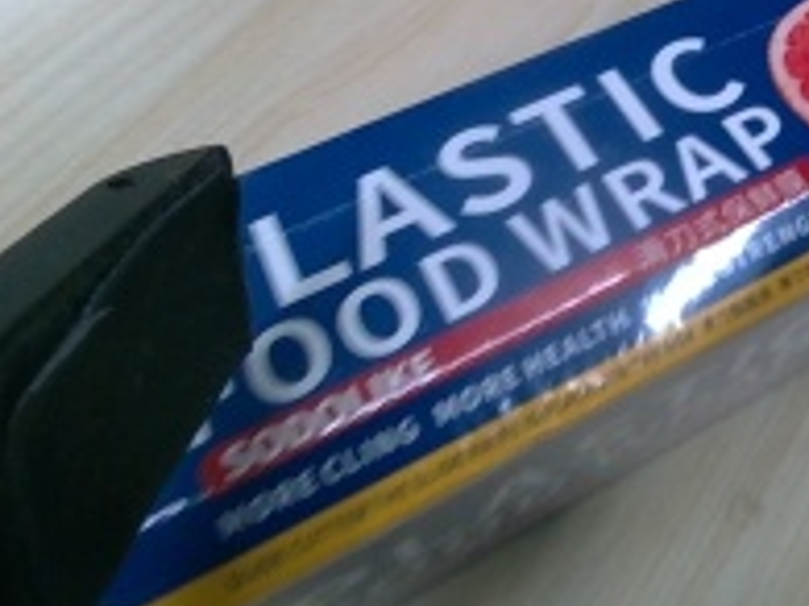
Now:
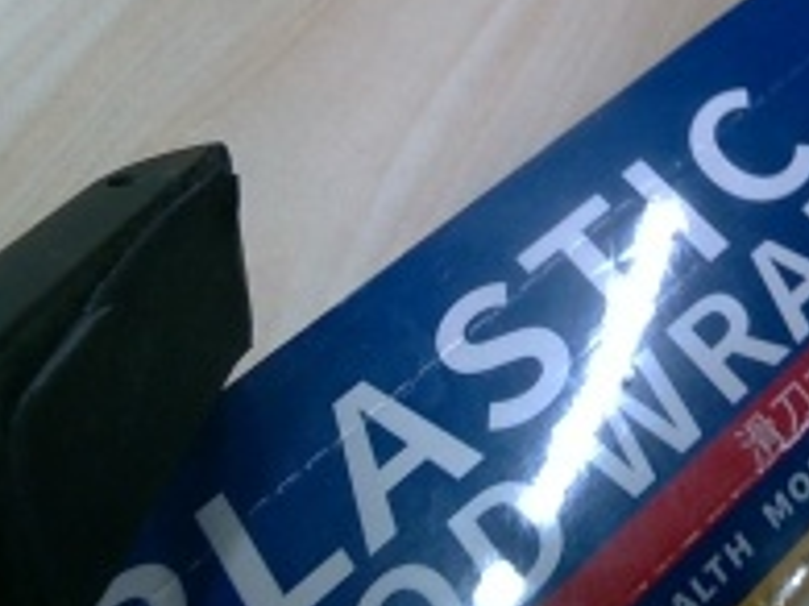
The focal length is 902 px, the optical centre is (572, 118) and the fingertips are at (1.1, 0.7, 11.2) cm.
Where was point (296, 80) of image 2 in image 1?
[397, 75]
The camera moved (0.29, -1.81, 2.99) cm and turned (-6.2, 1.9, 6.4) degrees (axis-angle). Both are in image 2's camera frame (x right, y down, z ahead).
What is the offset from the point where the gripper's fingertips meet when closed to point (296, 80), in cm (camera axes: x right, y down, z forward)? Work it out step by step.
Same point in image 1: (397, 75)
Lens distortion: small
With the camera's turn undone = (397, 75) rotated by (6.2, -1.9, -6.4) degrees = (355, -2)
Disparity in y = -2 - 80 = -82 px
Pixels from centre = -2 - 118 = -120 px
Depth = (focal length * move down - pixels from centre * move ahead) / disparity = (902 * (-1.81) - (-120) * 2.99) / (-82) = (-1632.62 - (-358.8)) / (-82) = -1273.82 / (-82) = 15.5 cm
Right of the camera = (x - centre x) * depth / focal length = (296 - 572) * 15.5 / 902 = -4.7 cm
Down from the camera = (y - centre y) * depth / focal length = (80 - 118) * 15.5 / 902 = -0.7 cm
From the fingertips = (right, down, depth) - fingertips = (-4.7, -0.7, 15.5) - (1.1, 0.7, 11.2) = (-5.8, -1.4, 4.3) cm
Between the fingers? no
